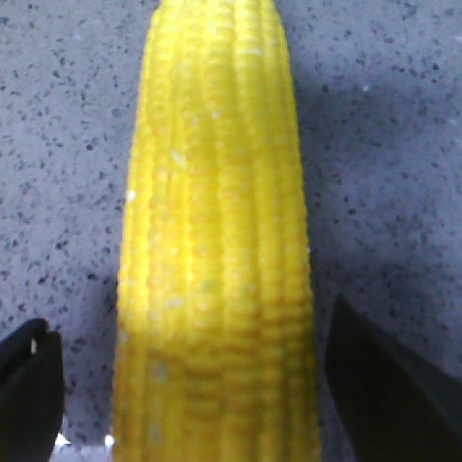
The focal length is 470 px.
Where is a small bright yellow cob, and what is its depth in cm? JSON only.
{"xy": [217, 360], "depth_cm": 10.5}
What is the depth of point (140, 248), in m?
0.118
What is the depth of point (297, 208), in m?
0.122
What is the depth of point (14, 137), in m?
0.159
